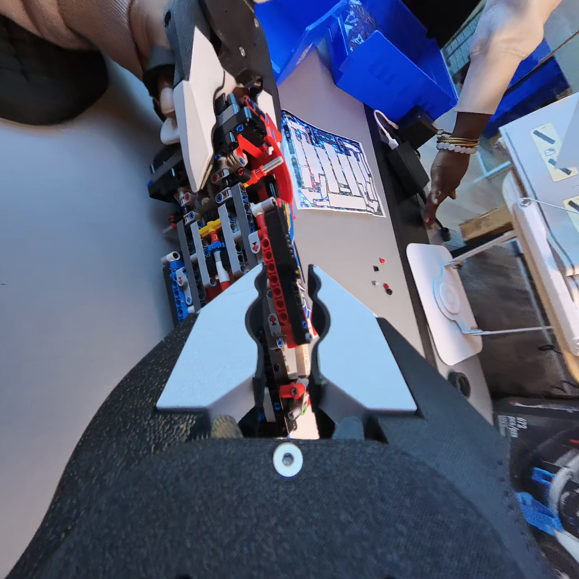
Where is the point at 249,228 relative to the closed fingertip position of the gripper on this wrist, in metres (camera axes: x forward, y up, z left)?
(0.012, 0.027, 0.027)

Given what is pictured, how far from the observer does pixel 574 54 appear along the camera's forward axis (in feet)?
8.843

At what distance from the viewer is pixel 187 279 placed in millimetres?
198

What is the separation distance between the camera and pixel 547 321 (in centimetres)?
287.5

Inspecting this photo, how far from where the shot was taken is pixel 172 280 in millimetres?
205

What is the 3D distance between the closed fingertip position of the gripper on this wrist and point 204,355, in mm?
88

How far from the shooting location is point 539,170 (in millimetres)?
334

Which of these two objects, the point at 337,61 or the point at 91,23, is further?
the point at 337,61

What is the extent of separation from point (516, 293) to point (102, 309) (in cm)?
358.3

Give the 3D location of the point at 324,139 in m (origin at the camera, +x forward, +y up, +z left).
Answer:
(0.413, 0.256, -0.059)

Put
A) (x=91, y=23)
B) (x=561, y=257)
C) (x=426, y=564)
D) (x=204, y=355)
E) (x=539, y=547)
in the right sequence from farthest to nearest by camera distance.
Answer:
(x=539, y=547)
(x=561, y=257)
(x=91, y=23)
(x=204, y=355)
(x=426, y=564)

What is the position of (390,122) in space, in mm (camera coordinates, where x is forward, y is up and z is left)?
(540, 371, -226)

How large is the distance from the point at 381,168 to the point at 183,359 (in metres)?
0.536

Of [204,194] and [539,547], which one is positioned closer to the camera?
[204,194]

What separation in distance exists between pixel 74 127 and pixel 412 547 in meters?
0.338

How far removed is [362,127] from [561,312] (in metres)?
0.449

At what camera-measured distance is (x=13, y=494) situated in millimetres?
147

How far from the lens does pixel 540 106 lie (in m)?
3.281

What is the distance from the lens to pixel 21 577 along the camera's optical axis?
3.9 cm

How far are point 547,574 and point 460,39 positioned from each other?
5978 mm

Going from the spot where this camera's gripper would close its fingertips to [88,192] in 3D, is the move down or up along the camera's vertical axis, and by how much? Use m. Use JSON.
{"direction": "up", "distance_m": 0.070}

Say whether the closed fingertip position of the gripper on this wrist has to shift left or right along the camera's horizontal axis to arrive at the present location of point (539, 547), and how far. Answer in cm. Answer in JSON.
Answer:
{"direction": "right", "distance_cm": 34.2}

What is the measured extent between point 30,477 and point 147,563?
196 mm

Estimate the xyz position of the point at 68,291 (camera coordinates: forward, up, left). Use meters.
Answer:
(0.186, -0.001, 0.170)

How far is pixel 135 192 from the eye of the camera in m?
0.232

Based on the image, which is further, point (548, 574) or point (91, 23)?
point (91, 23)

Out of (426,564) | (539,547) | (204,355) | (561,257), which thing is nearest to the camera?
(426,564)
